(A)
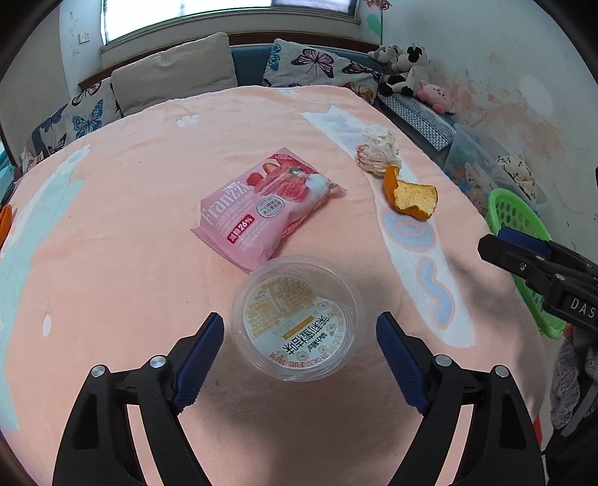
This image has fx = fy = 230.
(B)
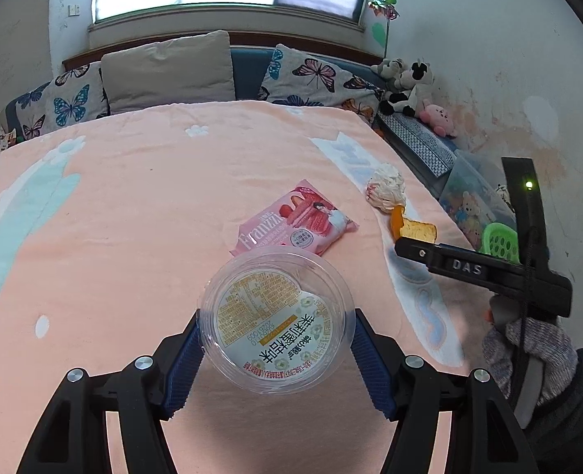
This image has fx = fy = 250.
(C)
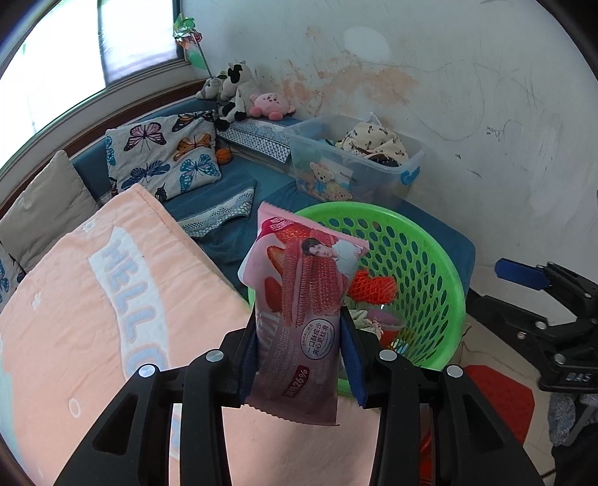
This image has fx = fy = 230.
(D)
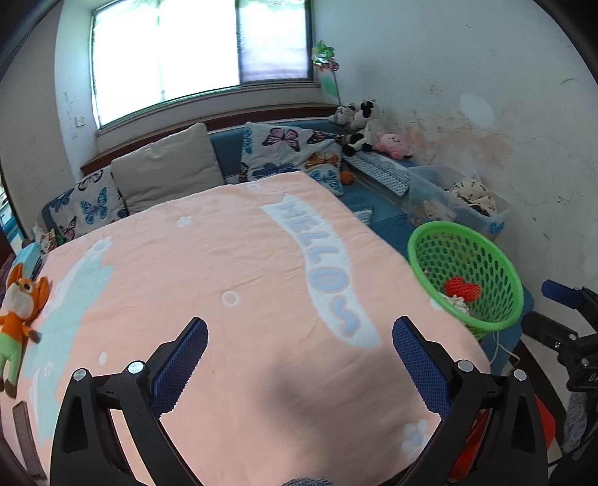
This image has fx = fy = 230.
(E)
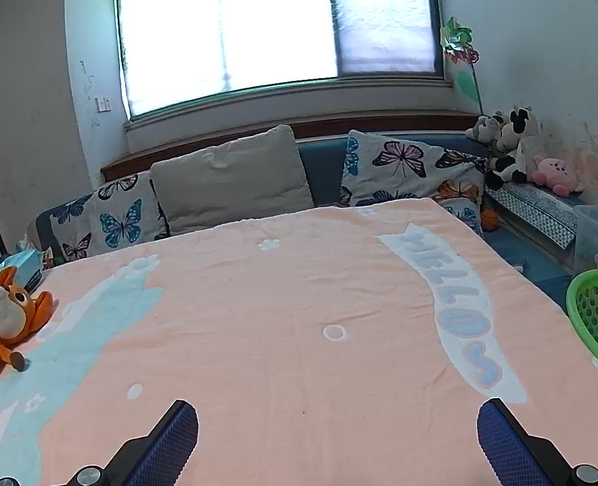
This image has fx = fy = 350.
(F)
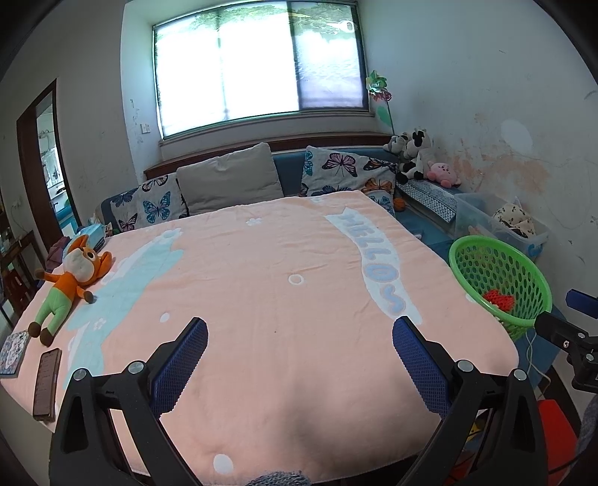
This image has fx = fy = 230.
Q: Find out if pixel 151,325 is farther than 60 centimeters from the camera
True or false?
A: false
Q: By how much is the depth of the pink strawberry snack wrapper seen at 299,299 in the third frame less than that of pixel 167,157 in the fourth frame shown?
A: 87.2 centimeters
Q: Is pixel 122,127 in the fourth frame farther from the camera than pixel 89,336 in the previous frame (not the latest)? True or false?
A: true
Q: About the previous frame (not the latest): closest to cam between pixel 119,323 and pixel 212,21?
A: pixel 119,323
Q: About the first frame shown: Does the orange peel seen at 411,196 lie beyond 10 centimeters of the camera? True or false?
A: true
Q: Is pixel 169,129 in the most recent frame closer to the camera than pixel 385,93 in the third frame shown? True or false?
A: false
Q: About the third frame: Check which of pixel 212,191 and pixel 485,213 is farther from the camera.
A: pixel 212,191
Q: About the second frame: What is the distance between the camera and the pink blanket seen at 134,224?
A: 21.9 centimeters
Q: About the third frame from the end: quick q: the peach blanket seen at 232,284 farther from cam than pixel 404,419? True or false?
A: true
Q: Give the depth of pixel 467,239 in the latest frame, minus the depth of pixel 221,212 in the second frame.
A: 16.5 centimeters
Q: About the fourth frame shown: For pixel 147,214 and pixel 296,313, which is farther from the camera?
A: pixel 147,214
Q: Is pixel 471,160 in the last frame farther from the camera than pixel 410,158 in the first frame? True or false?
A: true
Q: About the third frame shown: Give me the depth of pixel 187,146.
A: 96.5 centimeters
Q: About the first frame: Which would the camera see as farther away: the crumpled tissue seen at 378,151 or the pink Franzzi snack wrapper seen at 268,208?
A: the crumpled tissue
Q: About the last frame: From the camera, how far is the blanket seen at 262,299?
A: 34.4 centimeters
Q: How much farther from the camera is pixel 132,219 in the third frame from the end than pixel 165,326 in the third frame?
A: 29.5 centimeters
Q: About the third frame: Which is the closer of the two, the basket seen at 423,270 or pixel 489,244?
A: the basket seen at 423,270
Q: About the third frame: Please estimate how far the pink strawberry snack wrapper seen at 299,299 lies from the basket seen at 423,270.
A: 28.5 centimeters
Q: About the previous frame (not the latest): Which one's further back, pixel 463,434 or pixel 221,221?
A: pixel 221,221
